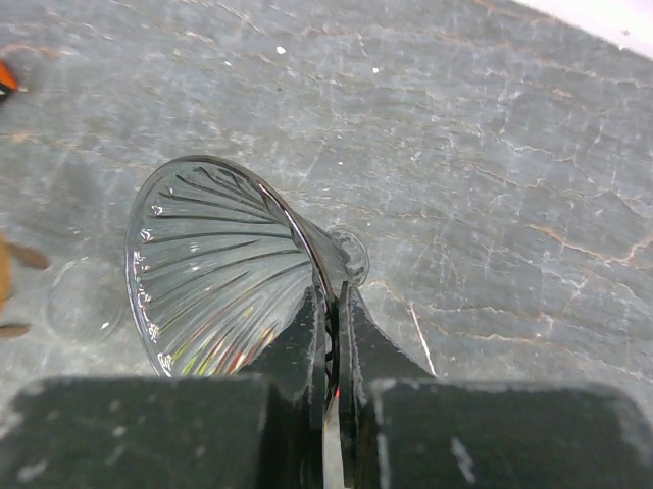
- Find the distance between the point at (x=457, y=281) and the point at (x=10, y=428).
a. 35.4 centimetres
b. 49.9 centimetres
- a
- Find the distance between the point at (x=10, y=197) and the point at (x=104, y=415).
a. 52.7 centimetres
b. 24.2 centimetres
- a
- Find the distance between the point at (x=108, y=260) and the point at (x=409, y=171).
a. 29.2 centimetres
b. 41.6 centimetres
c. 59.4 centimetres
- a
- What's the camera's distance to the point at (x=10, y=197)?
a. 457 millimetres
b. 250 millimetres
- a
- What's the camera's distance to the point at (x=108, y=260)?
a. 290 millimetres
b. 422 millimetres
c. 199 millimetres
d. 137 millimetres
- b
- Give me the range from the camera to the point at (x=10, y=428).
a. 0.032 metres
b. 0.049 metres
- a
